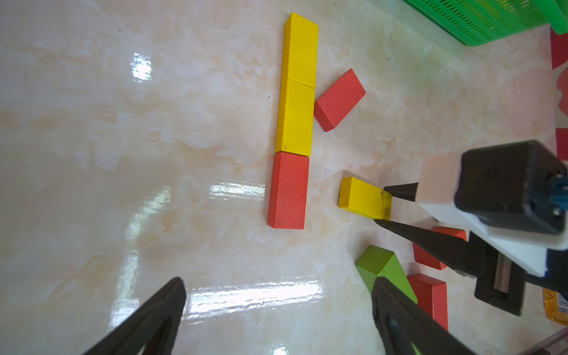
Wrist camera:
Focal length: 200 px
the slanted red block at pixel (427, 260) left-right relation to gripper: right
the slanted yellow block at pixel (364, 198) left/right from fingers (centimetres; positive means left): -8.4
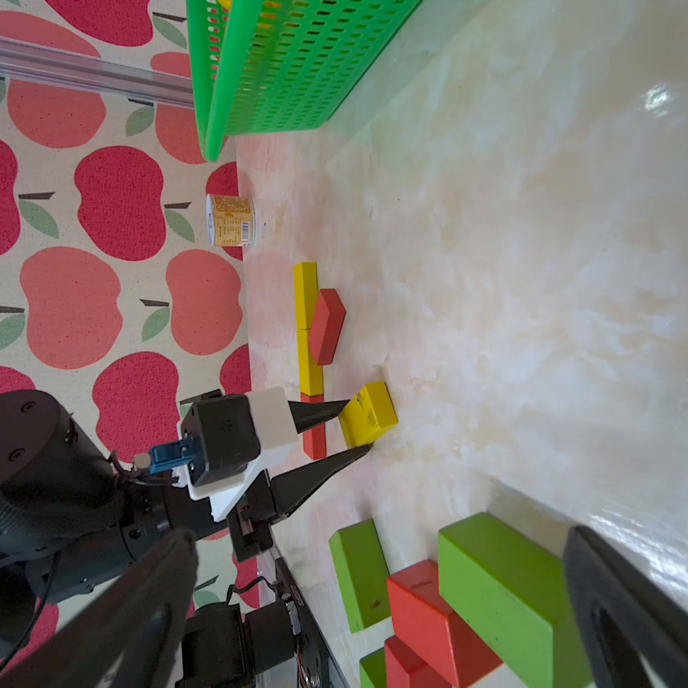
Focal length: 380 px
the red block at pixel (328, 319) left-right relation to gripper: left
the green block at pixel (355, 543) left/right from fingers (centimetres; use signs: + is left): 1.6
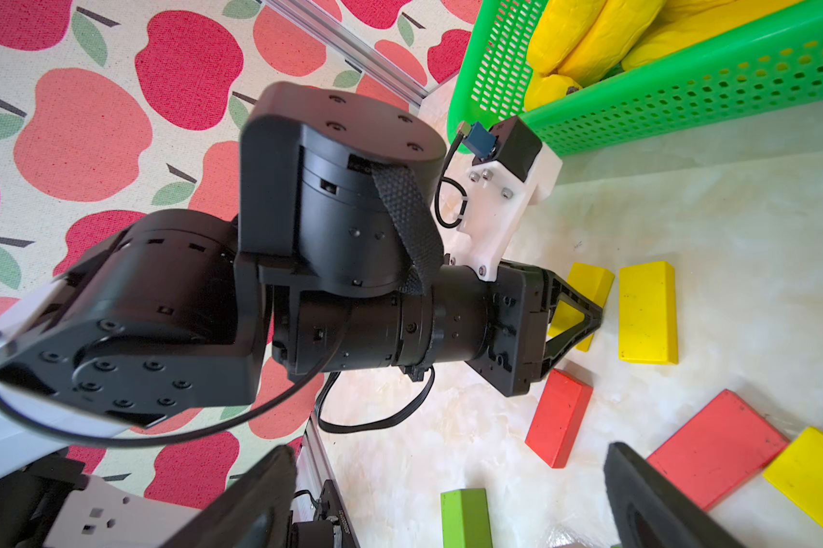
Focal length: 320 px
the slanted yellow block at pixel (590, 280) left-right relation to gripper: right
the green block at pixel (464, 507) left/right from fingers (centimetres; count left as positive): -1.4
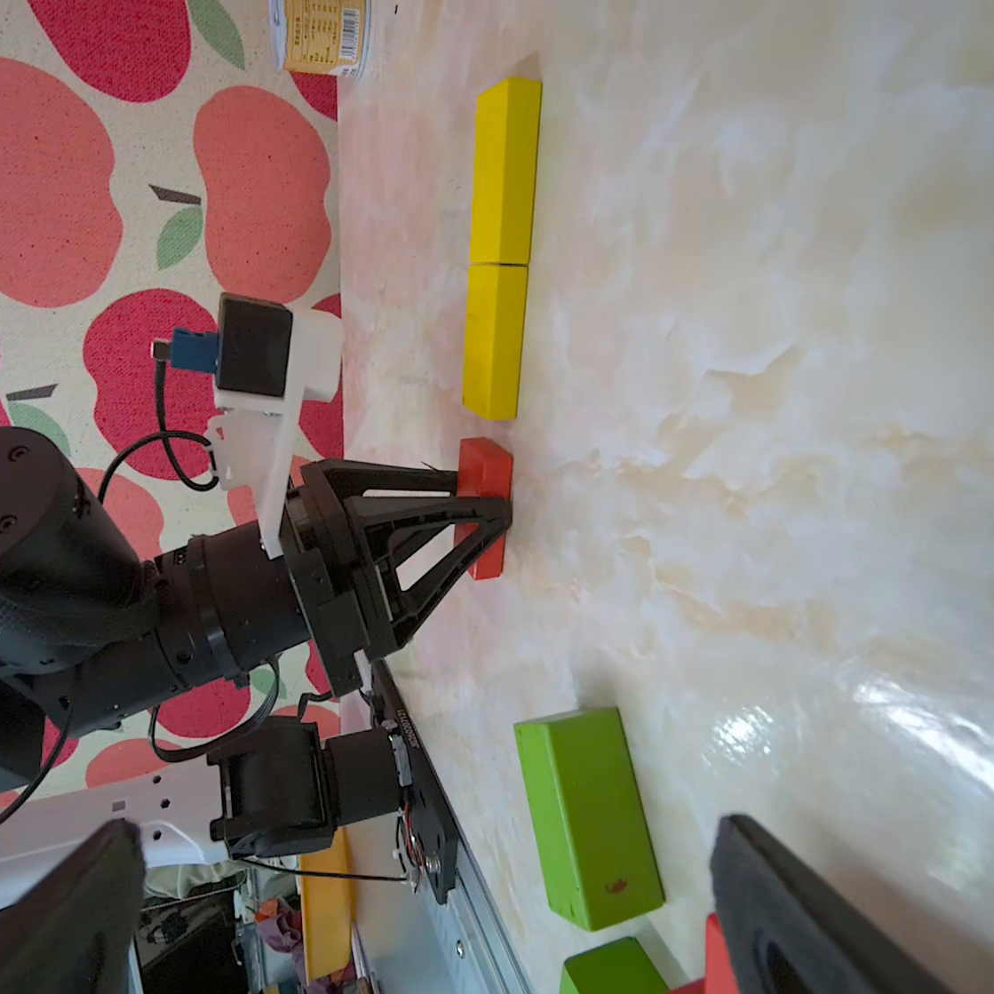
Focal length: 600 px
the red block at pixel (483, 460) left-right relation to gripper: right
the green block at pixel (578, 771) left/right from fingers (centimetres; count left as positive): -5.3
